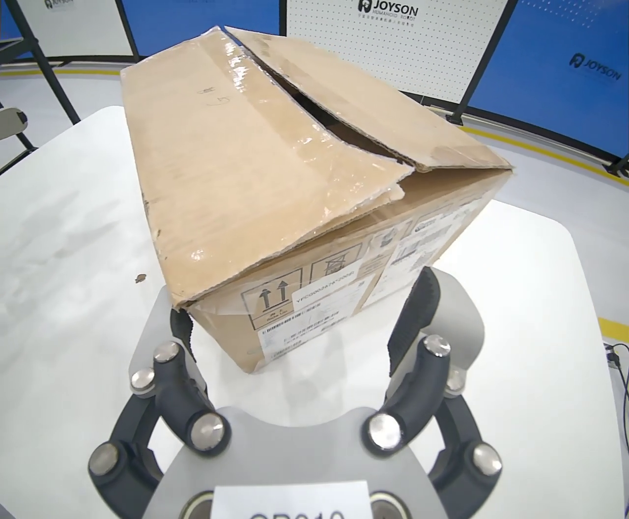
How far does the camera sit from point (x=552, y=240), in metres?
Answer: 0.36
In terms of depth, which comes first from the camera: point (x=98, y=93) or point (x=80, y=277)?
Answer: point (x=80, y=277)
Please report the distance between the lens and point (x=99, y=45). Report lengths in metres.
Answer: 2.00
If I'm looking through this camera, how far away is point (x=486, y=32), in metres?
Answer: 1.41
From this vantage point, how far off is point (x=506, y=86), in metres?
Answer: 1.62
